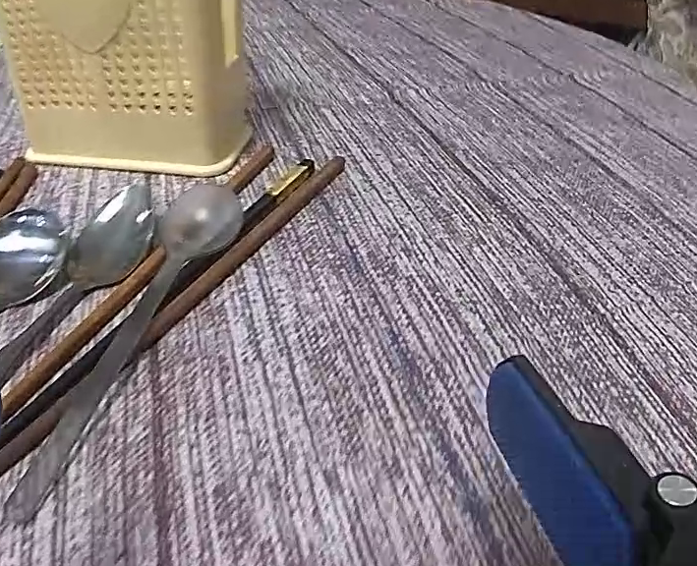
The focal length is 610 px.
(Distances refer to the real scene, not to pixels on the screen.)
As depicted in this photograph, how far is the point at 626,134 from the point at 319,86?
215mm

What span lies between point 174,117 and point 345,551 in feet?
0.746

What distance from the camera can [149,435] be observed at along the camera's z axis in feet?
0.576

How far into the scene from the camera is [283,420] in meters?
0.185

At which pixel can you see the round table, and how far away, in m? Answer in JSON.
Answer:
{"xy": [436, 264], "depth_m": 0.249}

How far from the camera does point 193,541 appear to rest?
148mm

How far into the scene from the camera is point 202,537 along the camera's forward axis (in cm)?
14.9

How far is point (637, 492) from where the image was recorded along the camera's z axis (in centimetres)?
7.8

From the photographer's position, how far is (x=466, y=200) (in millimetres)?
289

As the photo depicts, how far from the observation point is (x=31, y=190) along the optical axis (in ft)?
0.960

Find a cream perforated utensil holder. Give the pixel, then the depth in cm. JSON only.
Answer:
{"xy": [122, 38], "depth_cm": 26.4}

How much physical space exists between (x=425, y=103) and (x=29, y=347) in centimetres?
29.1

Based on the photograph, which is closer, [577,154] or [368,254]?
[368,254]

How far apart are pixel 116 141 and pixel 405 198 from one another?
0.157m

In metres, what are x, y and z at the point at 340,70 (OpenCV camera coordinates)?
(-0.003, -0.159, 0.436)

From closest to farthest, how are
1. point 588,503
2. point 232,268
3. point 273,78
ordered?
point 588,503 < point 232,268 < point 273,78

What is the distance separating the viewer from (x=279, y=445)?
0.176 meters

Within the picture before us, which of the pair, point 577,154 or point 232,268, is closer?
point 232,268

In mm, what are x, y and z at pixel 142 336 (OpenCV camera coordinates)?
(-71, 20, 203)
